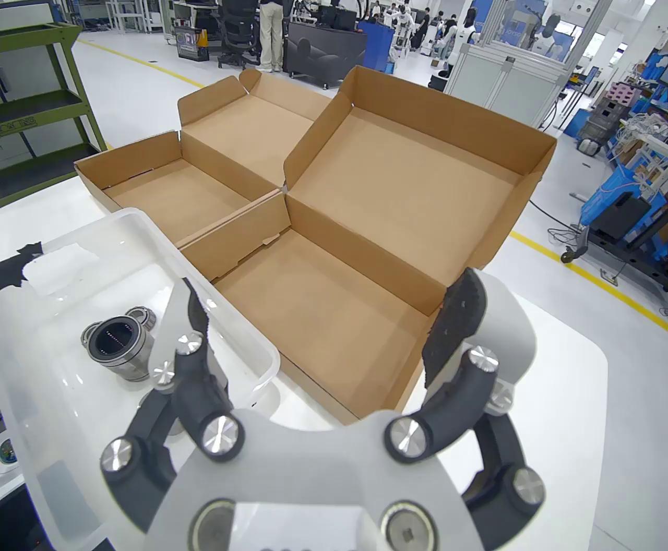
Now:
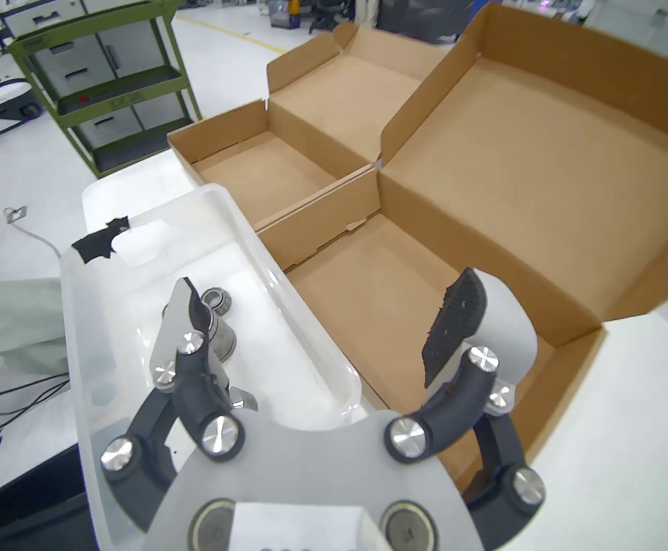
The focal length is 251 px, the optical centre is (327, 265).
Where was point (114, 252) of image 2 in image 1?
[25, 280]
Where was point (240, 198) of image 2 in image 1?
[157, 222]
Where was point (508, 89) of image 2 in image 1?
[376, 131]
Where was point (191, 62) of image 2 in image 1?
[92, 88]
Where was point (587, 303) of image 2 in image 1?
[440, 277]
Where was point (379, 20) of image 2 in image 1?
[284, 61]
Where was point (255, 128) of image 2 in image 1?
[169, 156]
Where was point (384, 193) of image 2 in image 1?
[292, 212]
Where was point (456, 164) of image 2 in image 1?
[344, 187]
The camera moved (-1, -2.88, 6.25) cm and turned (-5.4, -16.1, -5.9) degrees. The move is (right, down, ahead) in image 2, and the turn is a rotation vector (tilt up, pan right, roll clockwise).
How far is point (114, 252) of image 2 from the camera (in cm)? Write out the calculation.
In image 1: (25, 280)
Lens distortion: too large to triangulate
Estimated depth ≈ 29.0 cm
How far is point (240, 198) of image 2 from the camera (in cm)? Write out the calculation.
In image 1: (157, 222)
Lens distortion: small
Without the rotation = (157, 222) rotated by (5.4, 16.1, 5.9) degrees = (249, 192)
Parallax in x = 249 − 240 = 9 px, too small to triangulate
Estimated depth ≈ 43.1 cm
